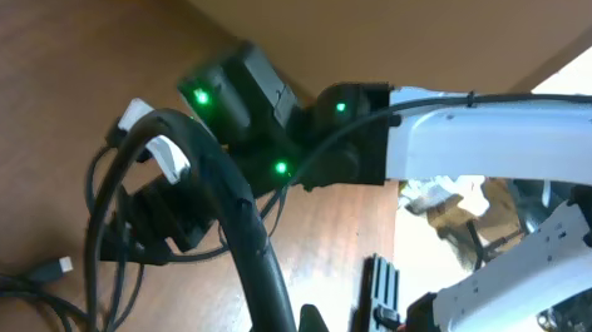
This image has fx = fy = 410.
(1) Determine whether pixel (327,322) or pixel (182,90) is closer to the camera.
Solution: From the camera's viewpoint, the closer of pixel (327,322) and pixel (182,90) is pixel (182,90).
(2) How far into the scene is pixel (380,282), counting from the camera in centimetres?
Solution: From the look of it, pixel (380,282) is 66.6 centimeters from the camera.
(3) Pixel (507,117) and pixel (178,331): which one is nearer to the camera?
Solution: Looking at pixel (507,117) and pixel (178,331), what sits nearer the lens is pixel (507,117).
